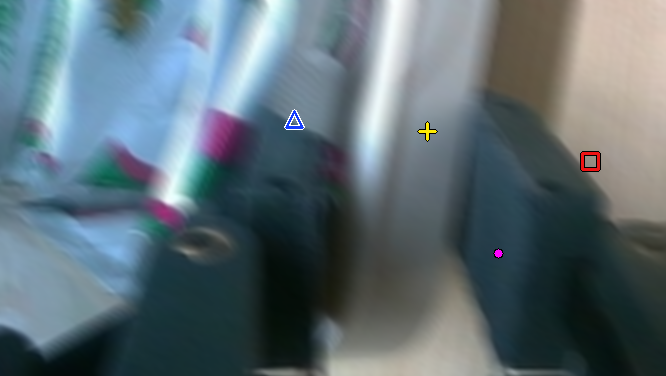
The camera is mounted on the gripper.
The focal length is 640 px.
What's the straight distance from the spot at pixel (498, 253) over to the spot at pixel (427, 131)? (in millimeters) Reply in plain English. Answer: I'd say 18 millimeters.
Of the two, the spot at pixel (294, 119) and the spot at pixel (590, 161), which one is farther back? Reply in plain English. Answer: That's the spot at pixel (590, 161).
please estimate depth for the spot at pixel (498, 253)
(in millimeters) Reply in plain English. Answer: Estimated at 82 millimeters.
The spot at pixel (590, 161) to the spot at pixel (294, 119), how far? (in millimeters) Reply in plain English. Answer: About 65 millimeters apart.
